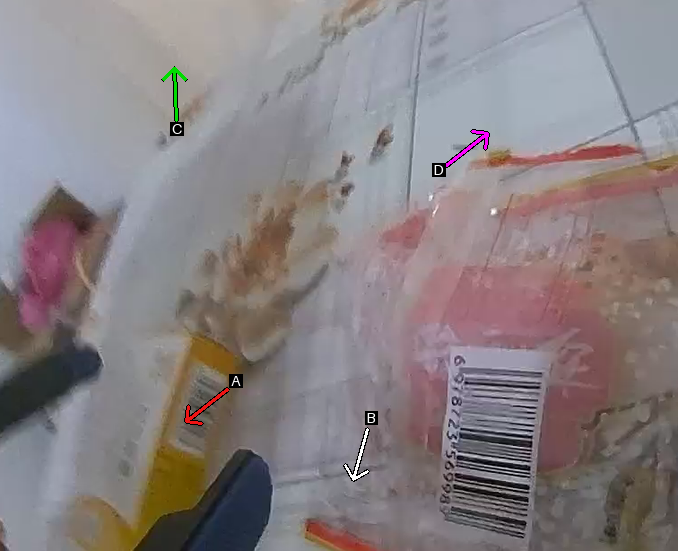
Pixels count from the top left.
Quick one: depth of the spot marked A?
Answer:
23.6 centimeters
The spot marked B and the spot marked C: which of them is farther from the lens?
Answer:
the spot marked C
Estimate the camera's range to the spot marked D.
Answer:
22.5 centimeters
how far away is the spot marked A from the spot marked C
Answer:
126.0 centimeters
